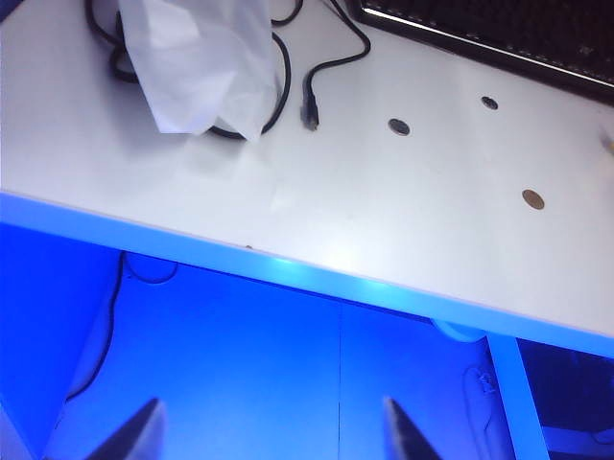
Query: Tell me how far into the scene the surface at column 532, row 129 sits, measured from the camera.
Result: 43.4 centimeters
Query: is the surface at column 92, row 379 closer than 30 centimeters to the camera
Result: No
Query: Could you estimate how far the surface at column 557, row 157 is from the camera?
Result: 41.7 centimeters
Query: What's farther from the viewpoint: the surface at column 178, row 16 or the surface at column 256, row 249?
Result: The surface at column 178, row 16
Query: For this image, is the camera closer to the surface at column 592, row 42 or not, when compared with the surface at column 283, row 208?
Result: No
